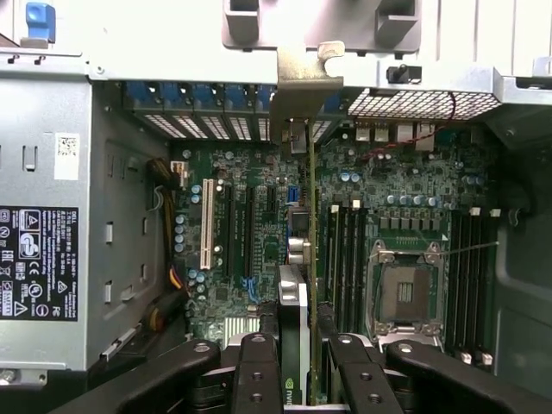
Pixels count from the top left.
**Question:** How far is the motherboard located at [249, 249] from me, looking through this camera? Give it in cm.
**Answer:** Roughly 33.3 cm.

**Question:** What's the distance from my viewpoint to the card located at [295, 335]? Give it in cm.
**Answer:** It's about 12.9 cm away.

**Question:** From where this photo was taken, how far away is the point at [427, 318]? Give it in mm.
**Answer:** Somewhere near 336 mm.

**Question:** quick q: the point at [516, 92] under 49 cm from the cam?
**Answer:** Yes

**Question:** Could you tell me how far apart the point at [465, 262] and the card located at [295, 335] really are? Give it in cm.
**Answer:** Approximately 27.2 cm.

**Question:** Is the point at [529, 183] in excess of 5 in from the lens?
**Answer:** Yes

